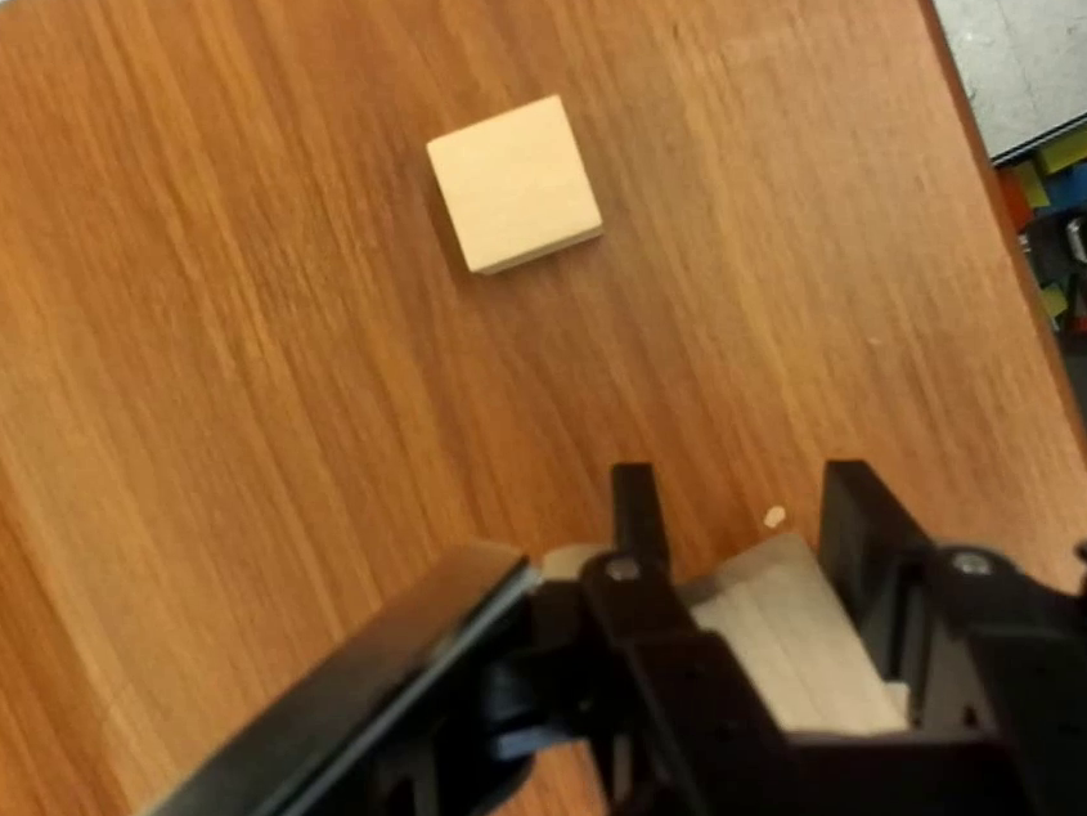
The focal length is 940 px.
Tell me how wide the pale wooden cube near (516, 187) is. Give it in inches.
Close to 1.2 inches.
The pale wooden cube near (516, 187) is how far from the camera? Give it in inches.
I'd estimate 8.1 inches.
